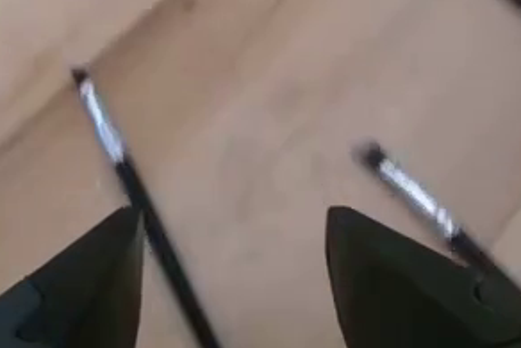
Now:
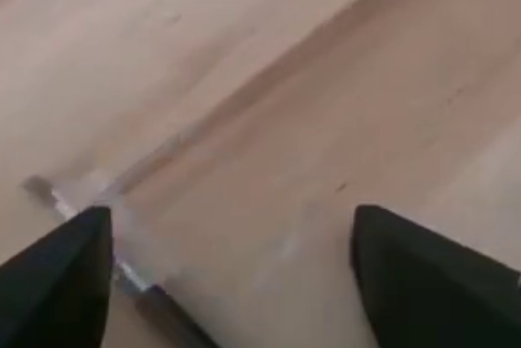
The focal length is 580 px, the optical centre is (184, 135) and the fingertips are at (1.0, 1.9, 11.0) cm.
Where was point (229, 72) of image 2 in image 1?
[57, 76]
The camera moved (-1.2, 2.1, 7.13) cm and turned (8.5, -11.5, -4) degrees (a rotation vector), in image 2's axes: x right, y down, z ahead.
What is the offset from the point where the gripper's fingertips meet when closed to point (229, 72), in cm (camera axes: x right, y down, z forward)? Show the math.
Same point in image 1: (57, 76)
Lens distortion: small
Corrected for the turn = (57, 76) rotated by (-8.5, 11.5, 4) degrees = (177, 158)
Parallax in y = 158 − 72 = 86 px
Pixels from centre = 158 − 135 = 23 px
Depth = (focal length × move down − pixels from centre × move ahead) ÷ parallax = (580 × 2.1 − 23 × 7.13) ÷ 86 = (1218 − 163.99) ÷ 86 = 1054.01 ÷ 86 = 12.3 cm
Right of the camera = (x − centre x) × depth ÷ focal length = (229 − 184) × 12.3 ÷ 580 = 1.0 cm
Down from the camera = (y − centre y) × depth ÷ focal length = (72 − 135) × 12.3 ÷ 580 = -1.3 cm
From the fingertips = (right, down, depth) − fingertips = (1.0, -1.3, 12.3) − (1.0, 1.9, 11.0) = (0.0, -3.2, 1.3) cm
Is that point where the fingertips would close? no
